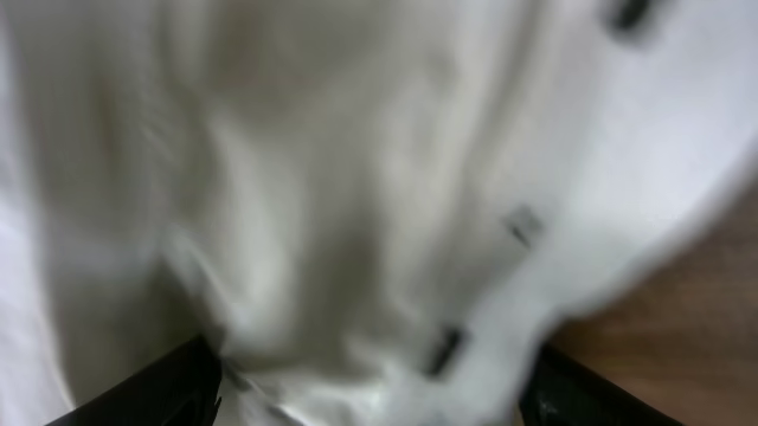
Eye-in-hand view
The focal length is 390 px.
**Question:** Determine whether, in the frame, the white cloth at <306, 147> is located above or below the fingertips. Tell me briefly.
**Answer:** In the frame, the white cloth at <306, 147> is above the fingertips.

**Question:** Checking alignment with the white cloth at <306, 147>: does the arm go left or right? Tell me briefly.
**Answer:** The white cloth at <306, 147>? left.

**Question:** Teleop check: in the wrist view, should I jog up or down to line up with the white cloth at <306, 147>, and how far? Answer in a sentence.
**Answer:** It's 51 millimeters up.

